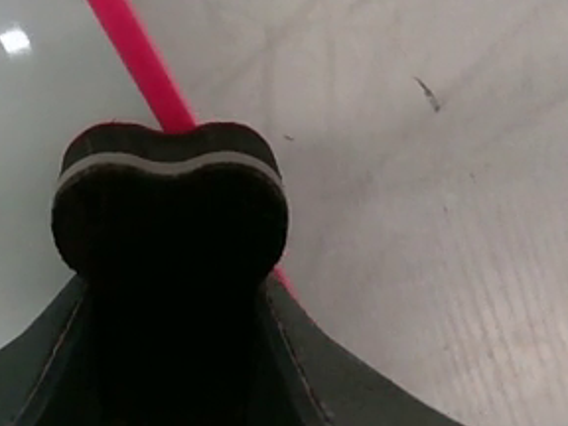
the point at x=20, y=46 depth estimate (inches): 5.9
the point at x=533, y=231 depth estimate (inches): 9.4
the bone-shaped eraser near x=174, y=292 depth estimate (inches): 5.2
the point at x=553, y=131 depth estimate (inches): 9.5
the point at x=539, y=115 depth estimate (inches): 9.6
